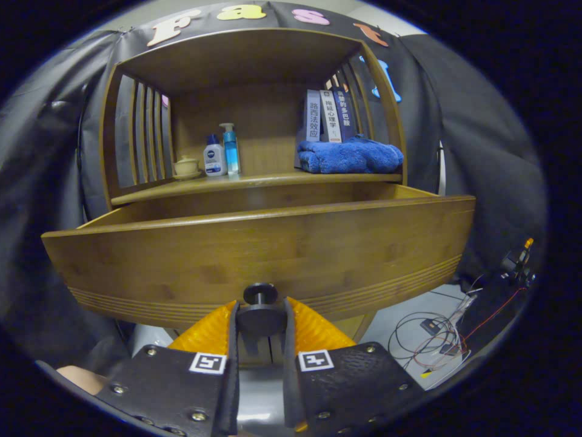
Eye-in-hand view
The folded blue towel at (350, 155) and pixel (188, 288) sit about 12 inches from each other.
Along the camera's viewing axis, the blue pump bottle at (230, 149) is 21 inches out.
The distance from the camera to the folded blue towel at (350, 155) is 12 inches.
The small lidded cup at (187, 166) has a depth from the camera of 19 inches.
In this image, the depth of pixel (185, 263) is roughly 5 inches.
